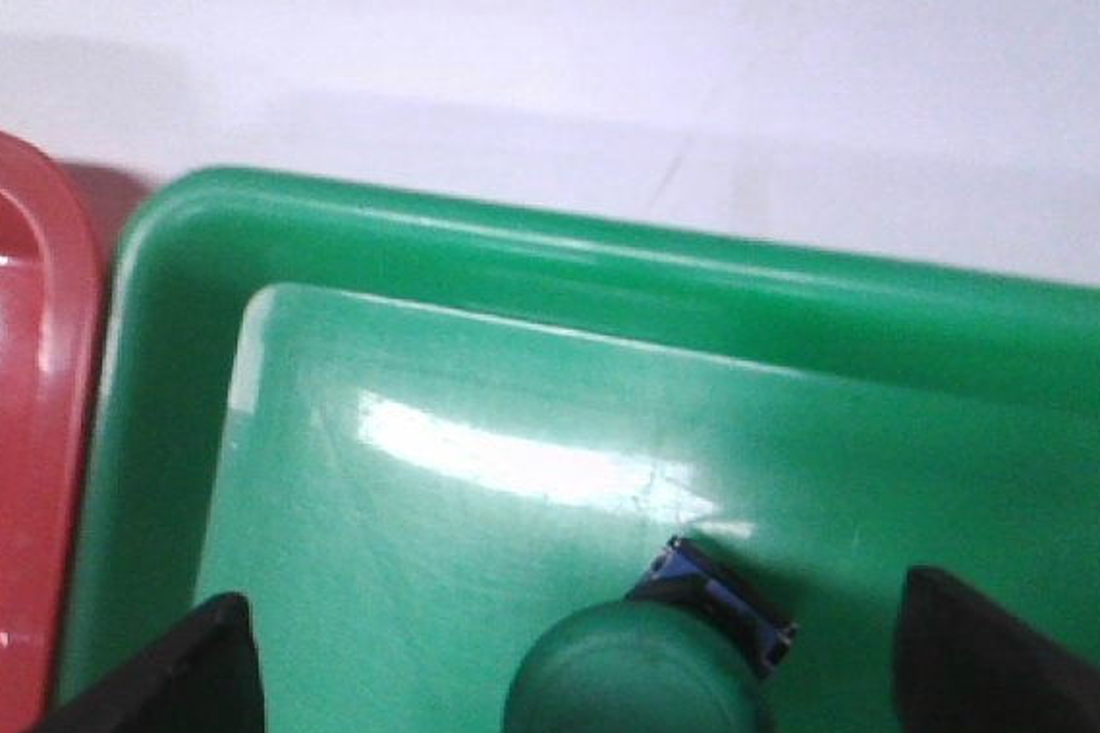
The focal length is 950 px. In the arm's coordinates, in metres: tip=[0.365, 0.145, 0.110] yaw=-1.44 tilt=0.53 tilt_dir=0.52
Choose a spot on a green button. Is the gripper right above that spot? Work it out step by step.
Green button: pixel (639, 726)
Spot straight below the gripper: (614, 639)
Error right in the image ~ 0.003 m
Error up in the image ~ -0.011 m
Image right, in the arm's axes = (cos(yaw), sin(yaw)) = (cos(-1.44), sin(-1.44)) = (0.130, -0.991)
Image up, in the arm's axes = (-sin(yaw), cos(yaw)) = (0.991, 0.130)
Move = error right * image right + error up * image up = 0.003 * (0.130, -0.991) + (-0.011) * (0.991, 0.130) = (-0.011, -0.004) m
Goal = tip + move = (0.365, 0.145) + (-0.011, -0.004) = (0.354, 0.141) m
Length of the move = sqrt((-0.011)**2 + (-0.004)**2) = 0.012 m
Lined up (within 0.02 m)? 0.012 < 0.02, so yes
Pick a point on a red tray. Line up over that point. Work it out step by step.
Red tray: pixel (8, 325)
Spot straight below the gripper: (614, 639)
Error right in the image ~ -0.170 m
Error up in the image ~ 0.069 m
Image right, in the arm's axes = (cos(yaw), sin(yaw)) = (cos(-1.44), sin(-1.44)) = (0.130, -0.991)
Image up, in the arm's axes = (-sin(yaw), cos(yaw)) = (0.991, 0.130)
Move = error right * image right + error up * image up = -0.170 * (0.130, -0.991) + 0.069 * (0.991, 0.130) = (0.046, 0.177) m
Goal = tip + move = (0.365, 0.145) + (0.046, 0.177) = (0.411, 0.322) m
Length of the move = sqrt(0.046**2 + 0.177**2) = 0.183 m
Already lined up (within 0.02 m)? 0.183 >= 0.02, so no
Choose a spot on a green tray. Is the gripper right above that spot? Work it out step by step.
Green tray: pixel (846, 417)
Spot straight below the gripper: (614, 639)
Error right in the image ~ 0.036 m
Error up in the image ~ 0.037 m
Image right, in the arm's axes = (cos(yaw), sin(yaw)) = (cos(-1.44), sin(-1.44)) = (0.130, -0.991)
Image up, in the arm's axes = (-sin(yaw), cos(yaw)) = (0.991, 0.130)
Move = error right * image right + error up * image up = 0.036 * (0.130, -0.991) + 0.037 * (0.991, 0.130) = (0.041, -0.031) m
Goal = tip + move = (0.365, 0.145) + (0.041, -0.031) = (0.406, 0.114) m
Length of the move = sqrt(0.041**2 + (-0.031)**2) = 0.051 m
Lined up (within 0.02 m)? 0.051 >= 0.02, so no
